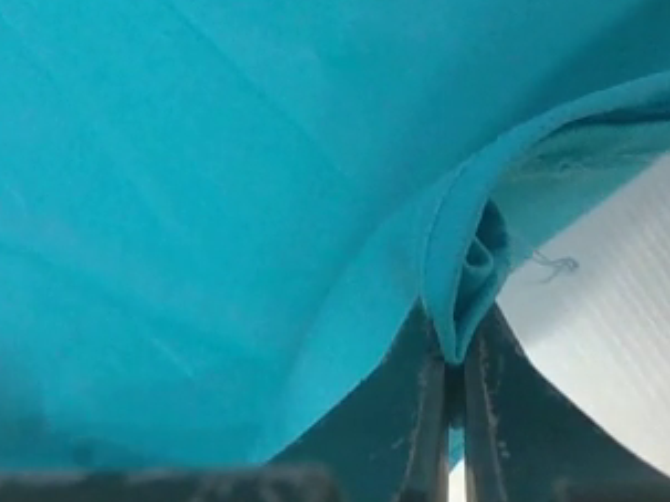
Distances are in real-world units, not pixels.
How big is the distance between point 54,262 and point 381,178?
17.0 centimetres

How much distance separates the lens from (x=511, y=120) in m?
0.20

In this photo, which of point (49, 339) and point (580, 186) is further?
point (49, 339)

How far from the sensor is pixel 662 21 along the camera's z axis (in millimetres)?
171

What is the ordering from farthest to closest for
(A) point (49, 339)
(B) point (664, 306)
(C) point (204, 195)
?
1. (A) point (49, 339)
2. (C) point (204, 195)
3. (B) point (664, 306)

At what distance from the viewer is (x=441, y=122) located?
0.697 feet

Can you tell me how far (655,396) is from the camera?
0.22 m

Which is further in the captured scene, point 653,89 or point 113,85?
point 113,85

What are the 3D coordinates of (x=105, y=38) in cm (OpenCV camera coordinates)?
(-7.0, -6.6, 27.6)

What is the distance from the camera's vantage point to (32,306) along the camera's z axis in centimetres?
37.6

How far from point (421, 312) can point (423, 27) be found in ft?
0.31

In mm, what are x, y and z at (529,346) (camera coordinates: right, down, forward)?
(56, 27, 241)

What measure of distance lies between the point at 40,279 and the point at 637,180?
25.2 cm

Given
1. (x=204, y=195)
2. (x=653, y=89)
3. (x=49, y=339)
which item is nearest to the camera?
(x=653, y=89)

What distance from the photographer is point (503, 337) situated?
118 mm

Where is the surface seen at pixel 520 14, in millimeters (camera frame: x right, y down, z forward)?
(42, -53, 188)

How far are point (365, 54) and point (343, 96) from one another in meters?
0.01

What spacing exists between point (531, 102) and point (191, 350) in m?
0.17

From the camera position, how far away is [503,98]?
200 millimetres

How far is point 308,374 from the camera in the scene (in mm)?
286

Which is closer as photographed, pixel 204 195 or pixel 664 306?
pixel 664 306

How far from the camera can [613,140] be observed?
0.17 metres

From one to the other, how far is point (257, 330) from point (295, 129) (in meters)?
0.08
